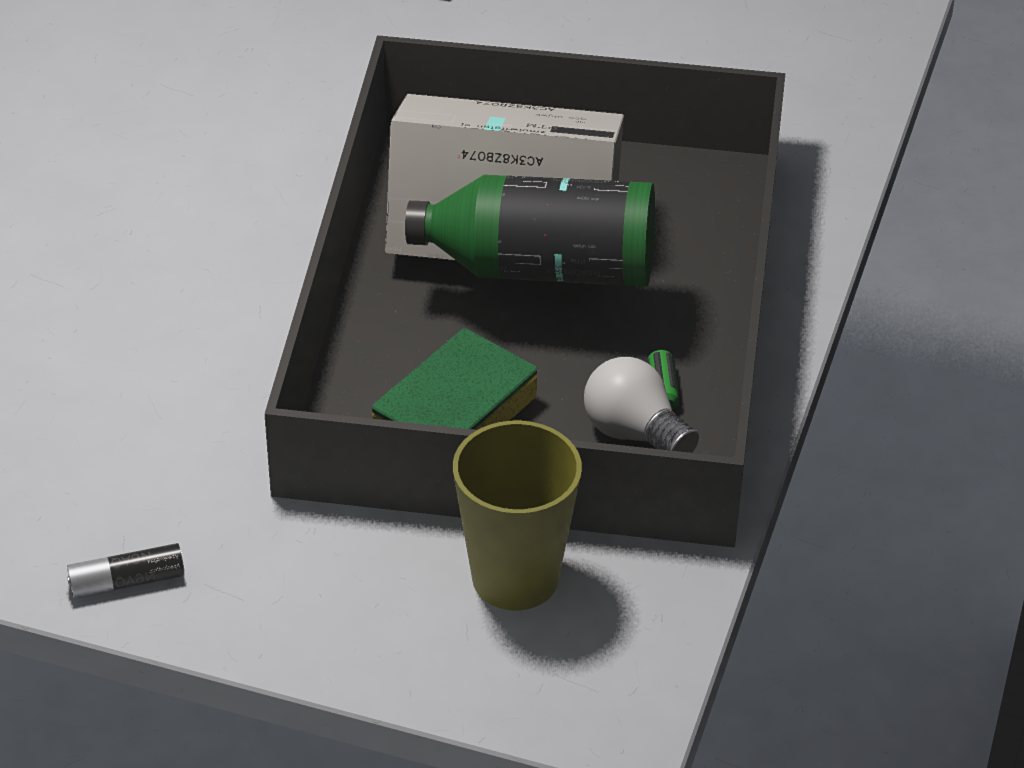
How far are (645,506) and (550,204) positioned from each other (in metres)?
0.22

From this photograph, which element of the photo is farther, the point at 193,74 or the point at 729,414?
the point at 193,74

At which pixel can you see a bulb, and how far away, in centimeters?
[635, 406], 168.8 centimeters

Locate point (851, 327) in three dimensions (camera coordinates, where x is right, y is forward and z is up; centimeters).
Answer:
(37.6, 290.1, 6.3)

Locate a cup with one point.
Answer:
(516,538)

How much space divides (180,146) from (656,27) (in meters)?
0.39

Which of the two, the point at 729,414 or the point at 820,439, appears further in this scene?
the point at 820,439

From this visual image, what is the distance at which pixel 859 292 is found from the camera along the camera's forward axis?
2.94 meters

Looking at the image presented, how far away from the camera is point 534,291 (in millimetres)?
1830

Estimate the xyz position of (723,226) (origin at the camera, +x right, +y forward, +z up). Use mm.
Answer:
(152, 1882, 113)

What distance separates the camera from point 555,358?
1.78m

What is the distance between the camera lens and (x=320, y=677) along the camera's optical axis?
1581mm

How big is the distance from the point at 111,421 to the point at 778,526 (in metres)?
1.09

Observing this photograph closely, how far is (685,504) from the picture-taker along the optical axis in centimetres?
164.0

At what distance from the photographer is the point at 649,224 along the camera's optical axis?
5.712 ft

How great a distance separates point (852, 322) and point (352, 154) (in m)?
1.18

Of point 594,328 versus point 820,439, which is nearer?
point 594,328

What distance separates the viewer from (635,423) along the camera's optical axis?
1.69 metres

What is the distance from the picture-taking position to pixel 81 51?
2.03 m
